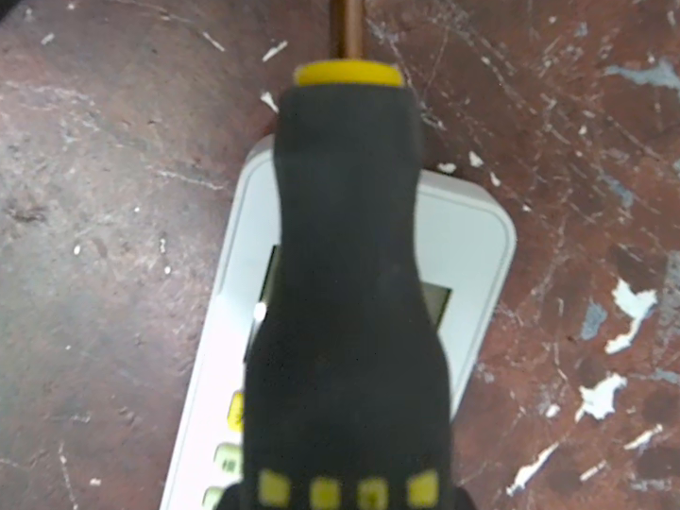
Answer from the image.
The z-distance from the camera to point 205,507 is 14.4 cm.
When point 431,193 and point 566,244 are compared by distance to the camera, the closer is point 431,193.
The real-world distance between point 431,193 and point 538,93 is approximately 3.3 cm.
Seen from the camera, point 289,59 lies at a depth of 12.4 cm.
